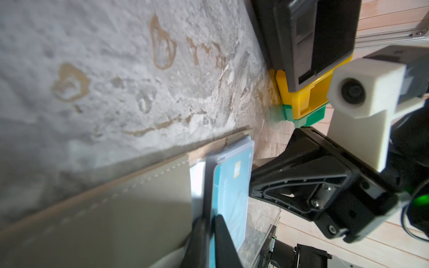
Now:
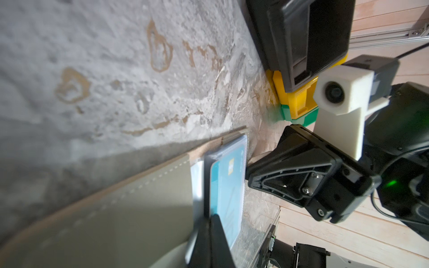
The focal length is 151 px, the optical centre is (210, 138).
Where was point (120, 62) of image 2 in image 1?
[122, 58]
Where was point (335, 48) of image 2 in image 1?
[341, 47]
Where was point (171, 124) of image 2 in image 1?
[173, 124]
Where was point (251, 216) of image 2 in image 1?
[252, 217]
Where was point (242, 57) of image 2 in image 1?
[246, 55]
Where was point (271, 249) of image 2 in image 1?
[271, 250]
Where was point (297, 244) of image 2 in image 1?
[298, 245]
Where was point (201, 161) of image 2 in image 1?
[203, 162]
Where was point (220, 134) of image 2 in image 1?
[223, 134]
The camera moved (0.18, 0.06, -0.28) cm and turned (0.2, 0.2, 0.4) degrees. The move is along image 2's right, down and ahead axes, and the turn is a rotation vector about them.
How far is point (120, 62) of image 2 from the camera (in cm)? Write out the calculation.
Same point in image 1: (122, 58)
Lens distortion: small, but non-square pixels can throw off triangulation
Depth ≈ 5.0 cm
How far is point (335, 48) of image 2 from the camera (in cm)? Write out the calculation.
Same point in image 1: (341, 47)
Lens distortion: small, but non-square pixels can throw off triangulation
Depth ≈ 16.7 cm
